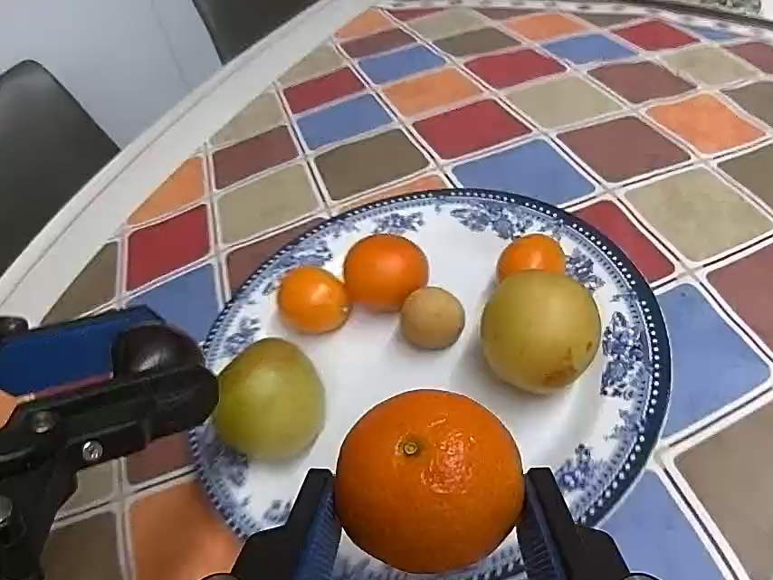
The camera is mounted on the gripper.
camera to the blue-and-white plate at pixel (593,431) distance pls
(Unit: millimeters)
around 206 mm
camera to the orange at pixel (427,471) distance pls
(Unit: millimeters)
around 102 mm
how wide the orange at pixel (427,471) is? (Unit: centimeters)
around 3.7 cm
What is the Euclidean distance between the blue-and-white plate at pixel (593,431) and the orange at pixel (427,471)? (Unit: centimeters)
around 12.2 cm
